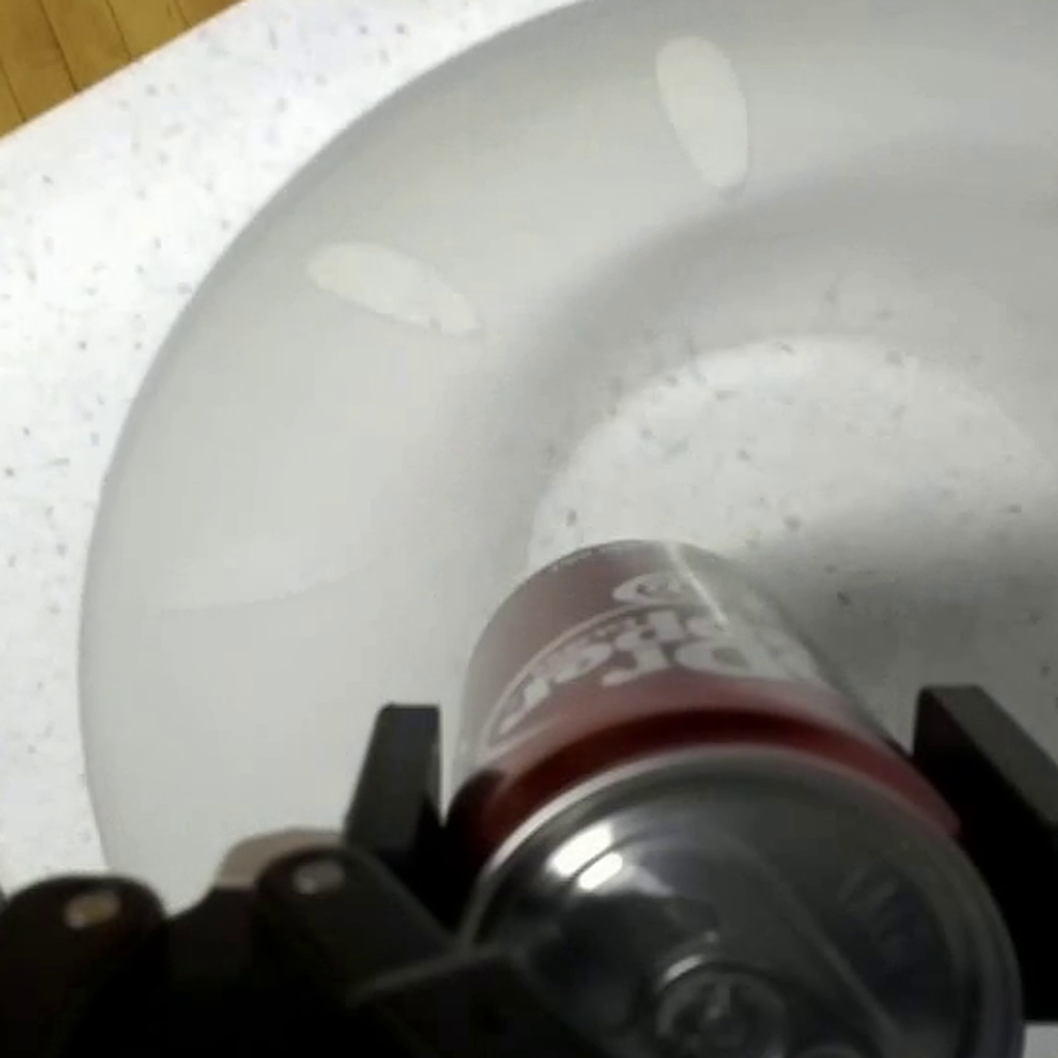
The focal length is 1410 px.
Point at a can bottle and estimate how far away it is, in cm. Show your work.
Location: (726, 882)
Endpoints: (449, 814), (943, 804)
Size in pixels = sqrt((943 - 449)^2 + (814 - 804)^2) = 494 px
Actual size: about 4.9 cm
Depth = focal length * actual size / size in pixels = 1410 * 4.9 / 494 = 14.0 cm
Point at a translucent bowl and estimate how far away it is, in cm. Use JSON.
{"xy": [880, 273], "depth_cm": 24.0}
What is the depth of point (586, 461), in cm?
26.7
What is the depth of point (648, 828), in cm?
13.5
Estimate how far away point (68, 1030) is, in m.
0.102
